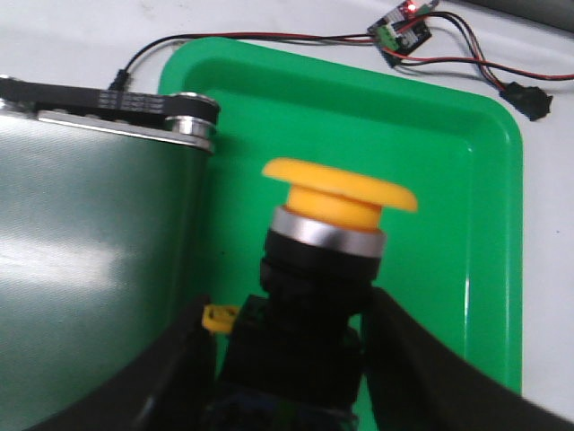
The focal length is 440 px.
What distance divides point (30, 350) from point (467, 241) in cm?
28.4

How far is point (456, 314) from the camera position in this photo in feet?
1.046

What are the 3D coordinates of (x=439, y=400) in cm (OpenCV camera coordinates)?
(2.3, 3.0, 6.8)

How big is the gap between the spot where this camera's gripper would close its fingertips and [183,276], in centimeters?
12.4

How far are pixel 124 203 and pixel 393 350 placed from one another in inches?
6.20

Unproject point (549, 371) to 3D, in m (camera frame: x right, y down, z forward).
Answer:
(0.192, 0.122, 0.328)

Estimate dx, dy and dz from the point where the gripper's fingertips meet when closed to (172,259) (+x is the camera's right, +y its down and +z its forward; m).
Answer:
(-0.058, -0.006, 0.098)

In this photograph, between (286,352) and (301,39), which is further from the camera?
(301,39)

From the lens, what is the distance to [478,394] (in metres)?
0.069

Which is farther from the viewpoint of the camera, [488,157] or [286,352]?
[488,157]

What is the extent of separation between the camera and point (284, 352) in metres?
0.093

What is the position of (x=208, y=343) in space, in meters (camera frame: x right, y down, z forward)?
(-0.016, 0.027, 0.087)

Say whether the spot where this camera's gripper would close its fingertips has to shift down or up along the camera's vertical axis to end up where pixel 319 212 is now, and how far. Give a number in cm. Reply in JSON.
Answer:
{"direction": "up", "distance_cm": 3.0}

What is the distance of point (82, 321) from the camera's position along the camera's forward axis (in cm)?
19.4

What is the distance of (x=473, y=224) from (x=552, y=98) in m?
0.138

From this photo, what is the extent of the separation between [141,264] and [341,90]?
17.5cm

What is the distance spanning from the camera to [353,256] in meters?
0.093

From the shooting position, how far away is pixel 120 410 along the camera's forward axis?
6.6cm

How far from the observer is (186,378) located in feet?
0.249

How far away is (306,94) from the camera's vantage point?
0.300 metres

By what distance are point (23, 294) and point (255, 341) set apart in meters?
0.143

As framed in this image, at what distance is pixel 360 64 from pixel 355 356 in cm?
26.6

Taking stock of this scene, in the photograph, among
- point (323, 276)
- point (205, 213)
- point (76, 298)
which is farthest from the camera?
point (205, 213)

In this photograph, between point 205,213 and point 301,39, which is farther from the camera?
point 301,39

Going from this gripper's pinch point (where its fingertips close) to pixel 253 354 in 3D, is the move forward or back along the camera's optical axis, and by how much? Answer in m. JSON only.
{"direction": "back", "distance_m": 0.024}

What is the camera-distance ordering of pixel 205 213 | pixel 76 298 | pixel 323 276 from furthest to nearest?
pixel 205 213, pixel 76 298, pixel 323 276

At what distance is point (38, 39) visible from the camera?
266 mm
